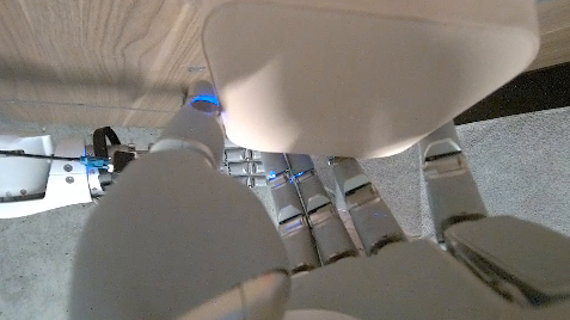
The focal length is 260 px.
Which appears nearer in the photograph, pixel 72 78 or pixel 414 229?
pixel 72 78

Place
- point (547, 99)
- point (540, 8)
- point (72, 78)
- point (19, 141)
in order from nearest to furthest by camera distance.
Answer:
point (540, 8)
point (19, 141)
point (72, 78)
point (547, 99)

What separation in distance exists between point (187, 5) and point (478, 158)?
475 millimetres

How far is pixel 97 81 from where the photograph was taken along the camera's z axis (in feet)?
1.19

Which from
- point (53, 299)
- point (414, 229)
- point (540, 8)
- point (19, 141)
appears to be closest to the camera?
point (540, 8)

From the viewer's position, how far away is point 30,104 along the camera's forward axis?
45.4 centimetres

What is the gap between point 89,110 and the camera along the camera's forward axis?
51.6 cm

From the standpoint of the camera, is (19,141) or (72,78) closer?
(19,141)

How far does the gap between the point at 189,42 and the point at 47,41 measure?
0.13m

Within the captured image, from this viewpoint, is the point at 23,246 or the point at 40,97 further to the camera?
the point at 23,246

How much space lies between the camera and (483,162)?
0.45 m

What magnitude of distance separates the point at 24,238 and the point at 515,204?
97.9 cm

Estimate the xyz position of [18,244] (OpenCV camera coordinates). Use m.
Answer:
(-0.617, 0.179, 0.574)

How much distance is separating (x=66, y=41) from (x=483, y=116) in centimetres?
57.6

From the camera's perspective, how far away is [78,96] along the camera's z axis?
42.2 cm

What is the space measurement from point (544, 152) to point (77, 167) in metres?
0.63

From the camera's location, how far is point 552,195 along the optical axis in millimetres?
380

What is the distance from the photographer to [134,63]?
0.32 meters

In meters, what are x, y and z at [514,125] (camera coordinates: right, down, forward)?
(0.344, -0.044, 0.418)

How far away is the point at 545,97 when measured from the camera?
16.06 inches

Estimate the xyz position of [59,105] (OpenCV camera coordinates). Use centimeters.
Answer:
(-40.4, -8.7, 47.2)

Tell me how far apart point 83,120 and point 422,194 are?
0.73 m

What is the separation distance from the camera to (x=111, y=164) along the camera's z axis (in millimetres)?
345
